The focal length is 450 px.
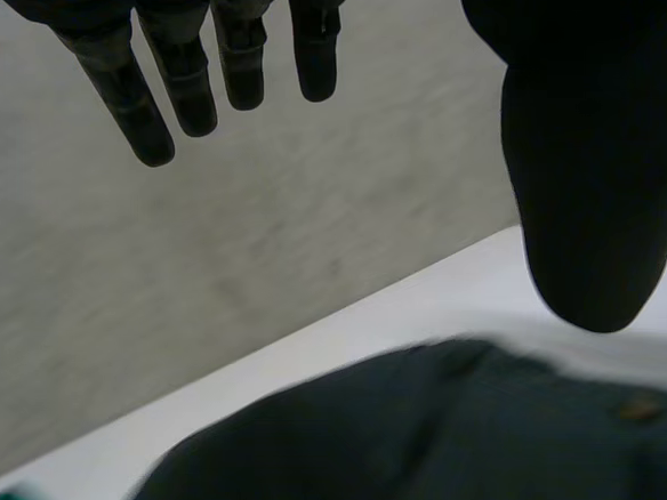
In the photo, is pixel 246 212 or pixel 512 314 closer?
pixel 512 314

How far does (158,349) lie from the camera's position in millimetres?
625

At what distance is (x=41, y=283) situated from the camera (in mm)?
556

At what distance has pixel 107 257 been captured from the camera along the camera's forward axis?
592 millimetres

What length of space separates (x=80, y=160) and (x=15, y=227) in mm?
114

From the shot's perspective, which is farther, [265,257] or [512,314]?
[265,257]

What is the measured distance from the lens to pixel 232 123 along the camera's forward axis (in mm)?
673

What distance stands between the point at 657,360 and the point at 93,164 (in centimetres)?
65.0

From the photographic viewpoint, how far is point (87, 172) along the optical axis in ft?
1.90

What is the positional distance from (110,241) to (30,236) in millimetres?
90

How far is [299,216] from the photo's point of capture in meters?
0.73

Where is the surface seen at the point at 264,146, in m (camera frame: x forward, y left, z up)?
(0.699, 0.107, 0.160)

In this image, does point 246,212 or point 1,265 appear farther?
point 246,212

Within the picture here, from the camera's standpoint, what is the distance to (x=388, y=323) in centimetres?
62.3

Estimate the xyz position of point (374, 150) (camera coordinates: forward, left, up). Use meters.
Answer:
(0.798, -0.072, 0.177)

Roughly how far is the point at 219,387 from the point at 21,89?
448 millimetres

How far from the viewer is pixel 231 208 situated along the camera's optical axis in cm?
67.4
